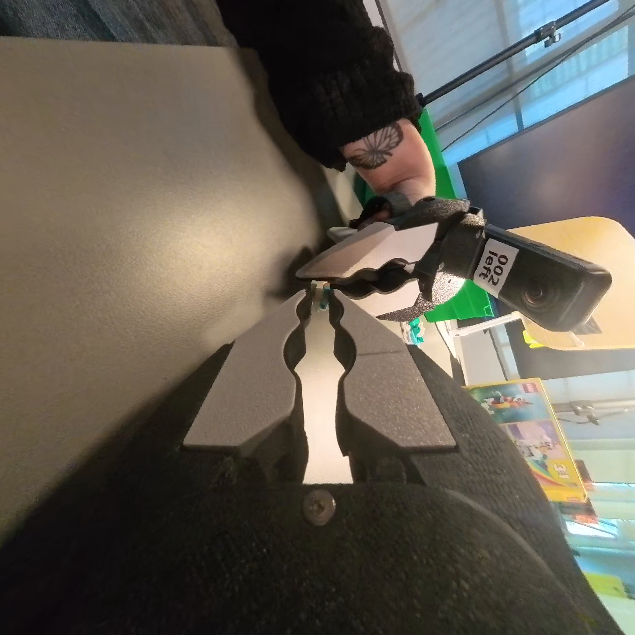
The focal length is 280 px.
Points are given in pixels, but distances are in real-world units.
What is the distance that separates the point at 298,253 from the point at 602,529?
22.364 feet

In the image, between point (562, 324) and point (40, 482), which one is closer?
point (40, 482)

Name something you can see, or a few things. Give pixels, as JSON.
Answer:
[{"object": "green tray", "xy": [453, 303]}]

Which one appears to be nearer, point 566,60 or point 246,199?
point 246,199

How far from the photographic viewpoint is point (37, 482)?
6.8 centimetres

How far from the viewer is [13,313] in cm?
7.2

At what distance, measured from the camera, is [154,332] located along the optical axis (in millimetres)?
100

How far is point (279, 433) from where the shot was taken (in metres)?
0.069

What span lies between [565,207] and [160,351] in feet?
5.894

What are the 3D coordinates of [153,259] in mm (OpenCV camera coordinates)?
(-63, -22, 107)

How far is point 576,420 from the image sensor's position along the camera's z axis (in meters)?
4.109

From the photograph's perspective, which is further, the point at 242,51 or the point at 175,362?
the point at 242,51

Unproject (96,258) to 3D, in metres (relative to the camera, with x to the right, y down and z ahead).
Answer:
(-0.072, -0.019, 0.091)

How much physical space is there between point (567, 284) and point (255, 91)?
250 millimetres

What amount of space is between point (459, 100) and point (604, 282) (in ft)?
9.625

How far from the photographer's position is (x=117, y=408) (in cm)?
8.5

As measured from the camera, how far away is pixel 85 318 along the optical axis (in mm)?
85

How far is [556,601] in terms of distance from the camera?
4.0 centimetres
